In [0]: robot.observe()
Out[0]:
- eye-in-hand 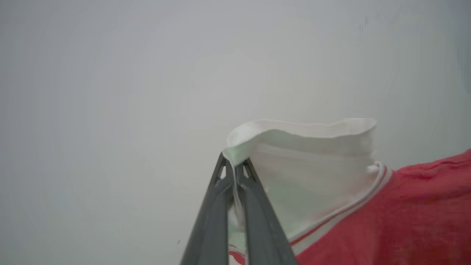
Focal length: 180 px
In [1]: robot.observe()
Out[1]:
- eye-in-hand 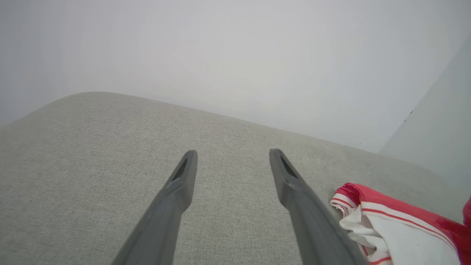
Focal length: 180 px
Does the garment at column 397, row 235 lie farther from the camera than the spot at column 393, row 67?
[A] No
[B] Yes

[A]

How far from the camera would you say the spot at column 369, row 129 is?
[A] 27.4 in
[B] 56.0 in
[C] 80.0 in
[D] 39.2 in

[A]

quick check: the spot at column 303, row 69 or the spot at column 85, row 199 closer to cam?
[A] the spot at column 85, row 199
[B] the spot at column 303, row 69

[A]

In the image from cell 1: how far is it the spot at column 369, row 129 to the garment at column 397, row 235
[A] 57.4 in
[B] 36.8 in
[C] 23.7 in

[C]

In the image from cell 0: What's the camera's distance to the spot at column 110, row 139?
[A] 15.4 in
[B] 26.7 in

[A]

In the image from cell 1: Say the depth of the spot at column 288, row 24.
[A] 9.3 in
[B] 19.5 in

[B]

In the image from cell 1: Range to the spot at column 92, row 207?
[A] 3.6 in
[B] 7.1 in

[B]

